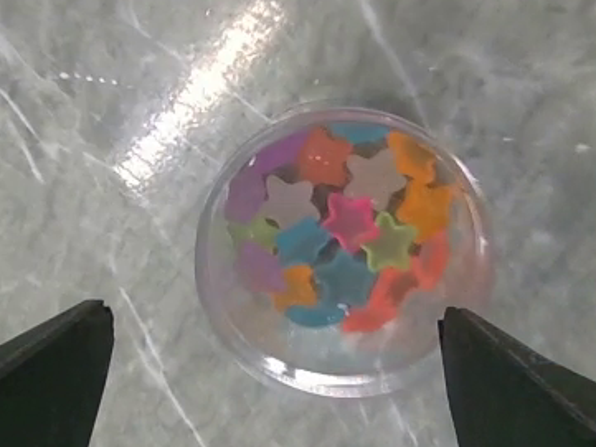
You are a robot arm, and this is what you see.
[request] whats closer to the camera point (47, 428) or point (456, 152)
[reply] Point (47, 428).
[request] What's the depth of point (322, 187) in this frame?
[reply] Approximately 22.2 centimeters.
[request] Tell me how far into the scene point (103, 292) sits, measured from the camera.
[reply] Approximately 24.6 centimeters.
[request] Tell me how far it is between point (451, 261) and point (103, 292).
[reply] Approximately 13.1 centimeters.
